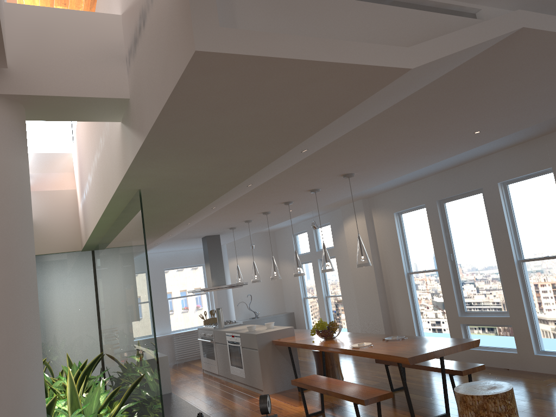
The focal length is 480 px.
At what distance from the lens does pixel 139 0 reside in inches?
85.6

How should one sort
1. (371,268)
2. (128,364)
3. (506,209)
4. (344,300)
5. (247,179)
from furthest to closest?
(344,300)
(371,268)
(506,209)
(128,364)
(247,179)

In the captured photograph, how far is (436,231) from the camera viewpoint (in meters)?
7.09

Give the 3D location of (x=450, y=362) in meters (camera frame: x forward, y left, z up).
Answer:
(5.23, -1.87, -1.67)

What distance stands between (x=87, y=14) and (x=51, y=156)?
453cm

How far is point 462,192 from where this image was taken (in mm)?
6607

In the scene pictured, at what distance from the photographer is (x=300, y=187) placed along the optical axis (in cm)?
550

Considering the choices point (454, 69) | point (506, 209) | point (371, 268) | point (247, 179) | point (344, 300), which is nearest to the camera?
point (454, 69)

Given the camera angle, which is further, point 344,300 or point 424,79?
point 344,300

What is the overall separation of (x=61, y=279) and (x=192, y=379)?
350 cm

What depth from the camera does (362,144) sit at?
3.96m

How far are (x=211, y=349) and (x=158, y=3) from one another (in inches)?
296

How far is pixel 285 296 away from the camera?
11.7 meters

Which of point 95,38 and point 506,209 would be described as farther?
point 506,209

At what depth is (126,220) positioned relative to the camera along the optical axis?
149 inches

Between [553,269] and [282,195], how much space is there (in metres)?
3.27

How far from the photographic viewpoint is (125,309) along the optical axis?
13.7 feet

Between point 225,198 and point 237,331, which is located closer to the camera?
point 225,198

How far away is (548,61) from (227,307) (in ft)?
32.1

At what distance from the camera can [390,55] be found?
1.85 m

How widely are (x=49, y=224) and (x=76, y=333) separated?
56.4 inches

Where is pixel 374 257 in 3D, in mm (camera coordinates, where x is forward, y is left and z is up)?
(8337, -1678, -851)

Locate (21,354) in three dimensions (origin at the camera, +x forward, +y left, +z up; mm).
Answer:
(2136, 1136, -647)
